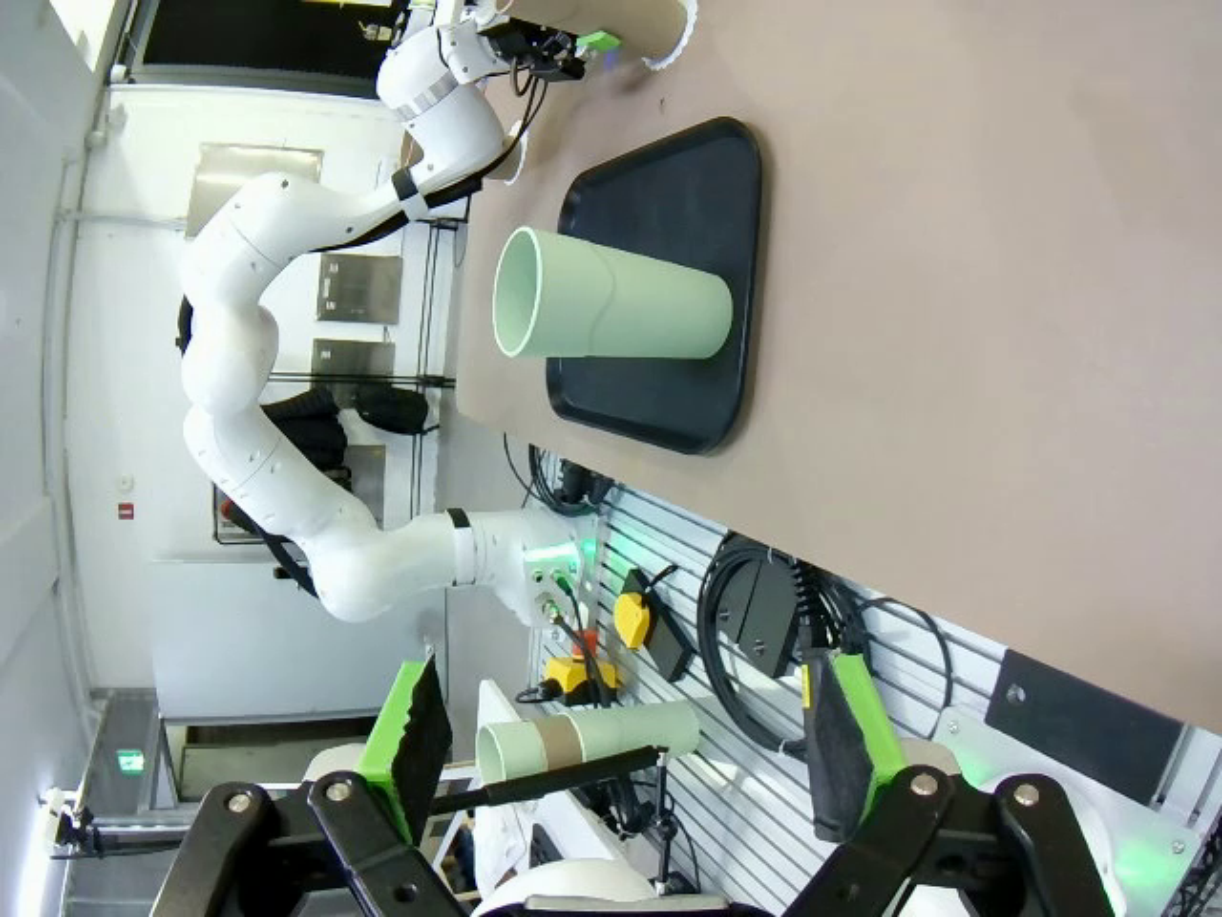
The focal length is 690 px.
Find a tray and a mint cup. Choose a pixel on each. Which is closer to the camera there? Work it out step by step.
Tray: at (711, 211), depth: about 51.3 cm
Mint cup: at (615, 318), depth: about 44.7 cm
Depths: 44.7 < 51.3
Closer: mint cup
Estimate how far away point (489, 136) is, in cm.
72.6
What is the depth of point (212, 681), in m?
3.795
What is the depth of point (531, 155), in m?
0.847
